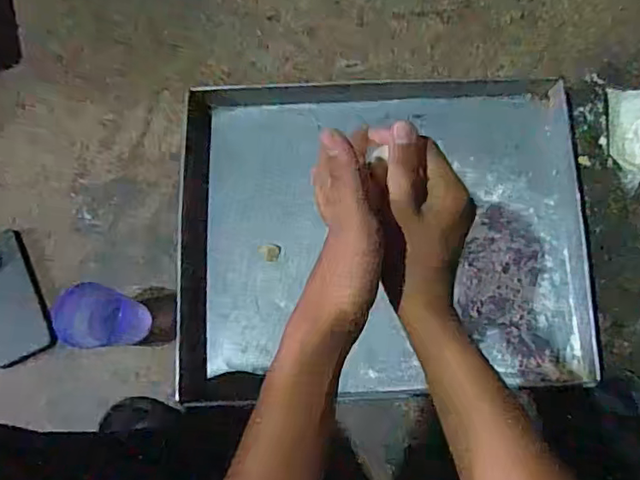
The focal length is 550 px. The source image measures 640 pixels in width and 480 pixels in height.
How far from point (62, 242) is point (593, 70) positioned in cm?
80.4

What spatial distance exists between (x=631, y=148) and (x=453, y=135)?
0.248 meters

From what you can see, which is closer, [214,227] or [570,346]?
[570,346]

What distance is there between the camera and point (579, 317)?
27.23 inches

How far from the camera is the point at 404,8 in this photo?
0.841 m

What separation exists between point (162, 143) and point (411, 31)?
1.319 ft

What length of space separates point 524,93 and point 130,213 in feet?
1.896

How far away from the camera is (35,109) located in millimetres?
853

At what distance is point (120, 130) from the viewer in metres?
0.835

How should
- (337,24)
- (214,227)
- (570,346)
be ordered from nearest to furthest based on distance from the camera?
(570,346)
(214,227)
(337,24)

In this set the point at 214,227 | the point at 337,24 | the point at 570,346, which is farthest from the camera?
the point at 337,24

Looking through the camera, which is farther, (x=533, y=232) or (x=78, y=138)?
(x=78, y=138)

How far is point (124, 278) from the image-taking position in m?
0.776

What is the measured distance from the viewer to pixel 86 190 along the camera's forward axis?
32.24 inches

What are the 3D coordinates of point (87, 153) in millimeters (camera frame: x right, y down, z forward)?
(-329, -123, 834)

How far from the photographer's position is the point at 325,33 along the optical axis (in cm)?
84.5

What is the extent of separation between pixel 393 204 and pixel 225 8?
607mm

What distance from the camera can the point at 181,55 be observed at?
0.841 metres

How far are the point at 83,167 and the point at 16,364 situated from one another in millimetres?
278

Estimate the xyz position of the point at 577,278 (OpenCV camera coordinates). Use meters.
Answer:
(0.346, 0.052, 0.705)

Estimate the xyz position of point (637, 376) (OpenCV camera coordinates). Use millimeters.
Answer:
(413, 178, 670)

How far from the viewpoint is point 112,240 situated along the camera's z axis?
797 mm
